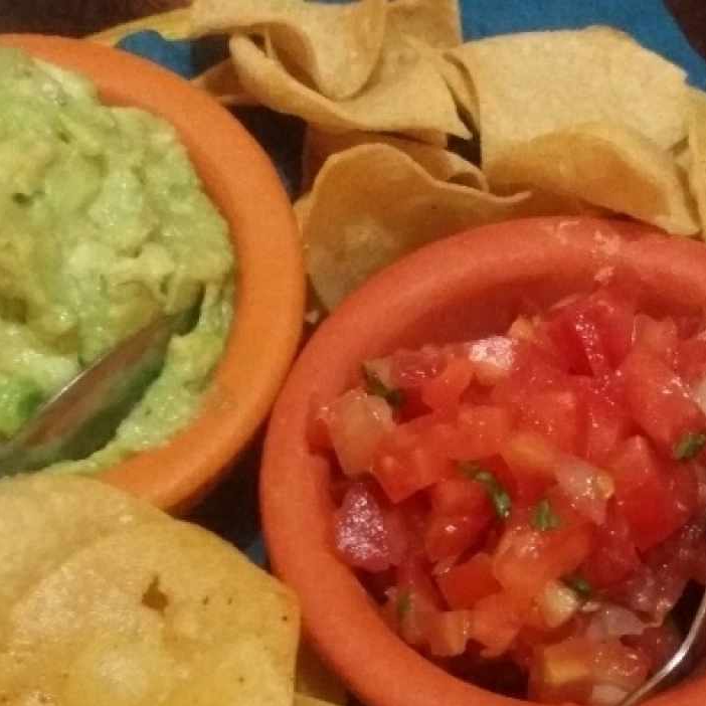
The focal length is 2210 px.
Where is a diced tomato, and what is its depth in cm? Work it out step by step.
Location: (583, 668)
Opposite edges: (528, 679), (644, 660)
Span in pixels = sqrt((644 - 528)^2 + (679 - 660)^2) = 118 px
Physical span ≈ 2.0 cm
Distance from the camera = focal length * physical span / span in pixels = 2210 * 2.0 / 118 = 37.5 cm
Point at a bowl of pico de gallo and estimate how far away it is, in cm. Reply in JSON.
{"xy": [574, 496], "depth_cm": 35.6}
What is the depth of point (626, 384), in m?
0.368
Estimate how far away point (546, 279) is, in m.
0.393
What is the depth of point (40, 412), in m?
0.377
